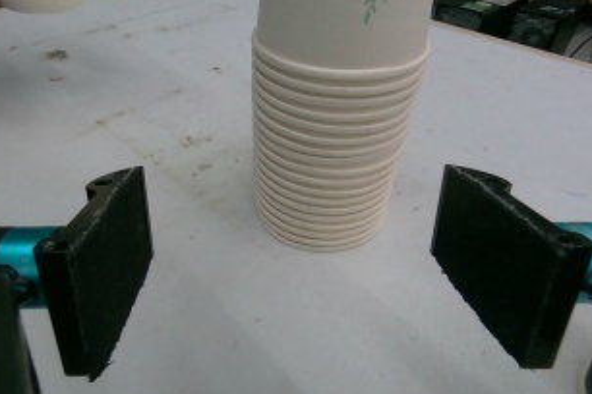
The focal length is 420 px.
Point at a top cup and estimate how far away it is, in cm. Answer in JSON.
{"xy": [343, 28], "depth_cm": 14.1}
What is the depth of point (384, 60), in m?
0.15
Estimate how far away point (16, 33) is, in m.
0.43
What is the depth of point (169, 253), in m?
0.21
